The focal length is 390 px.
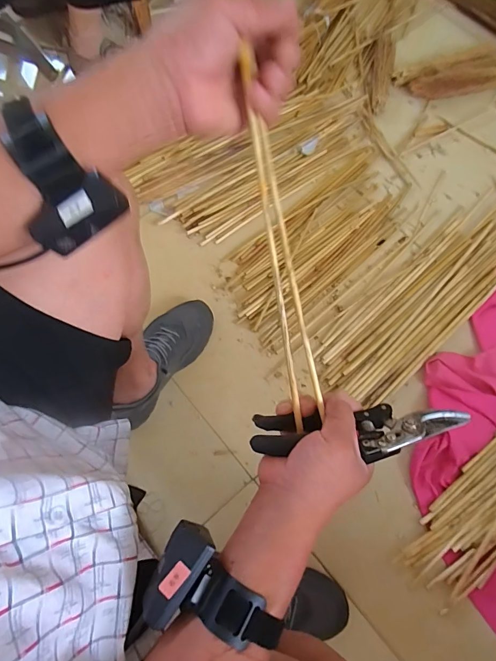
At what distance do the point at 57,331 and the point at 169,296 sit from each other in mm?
418

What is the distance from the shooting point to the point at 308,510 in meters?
0.30

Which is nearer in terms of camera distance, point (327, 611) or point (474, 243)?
point (327, 611)

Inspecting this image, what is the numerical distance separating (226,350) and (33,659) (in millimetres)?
605

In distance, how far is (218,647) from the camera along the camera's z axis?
0.886ft

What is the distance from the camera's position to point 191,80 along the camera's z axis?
29.9 centimetres

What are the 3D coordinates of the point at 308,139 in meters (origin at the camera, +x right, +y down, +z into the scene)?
(0.148, -0.463, 0.940)

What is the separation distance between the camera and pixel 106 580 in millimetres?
308

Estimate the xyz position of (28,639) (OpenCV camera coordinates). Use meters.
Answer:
(-0.129, 0.182, 0.231)

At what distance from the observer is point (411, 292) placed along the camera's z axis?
2.663ft

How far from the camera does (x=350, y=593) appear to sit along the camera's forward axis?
0.68m

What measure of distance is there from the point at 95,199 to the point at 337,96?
0.91 m

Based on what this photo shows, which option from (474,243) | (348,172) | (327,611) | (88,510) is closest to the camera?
(88,510)

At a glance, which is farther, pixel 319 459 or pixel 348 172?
pixel 348 172

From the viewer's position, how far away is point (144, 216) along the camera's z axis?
90.2 centimetres

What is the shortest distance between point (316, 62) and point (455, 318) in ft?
2.40

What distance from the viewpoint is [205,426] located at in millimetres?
761

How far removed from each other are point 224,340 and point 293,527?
0.54 metres

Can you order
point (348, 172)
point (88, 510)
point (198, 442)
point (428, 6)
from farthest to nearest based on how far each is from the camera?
point (428, 6) → point (348, 172) → point (198, 442) → point (88, 510)

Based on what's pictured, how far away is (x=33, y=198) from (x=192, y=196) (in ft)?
2.10

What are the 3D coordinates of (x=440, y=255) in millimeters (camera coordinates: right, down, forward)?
(427, -165, 841)

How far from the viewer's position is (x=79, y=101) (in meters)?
0.29

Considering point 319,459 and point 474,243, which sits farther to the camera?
point 474,243
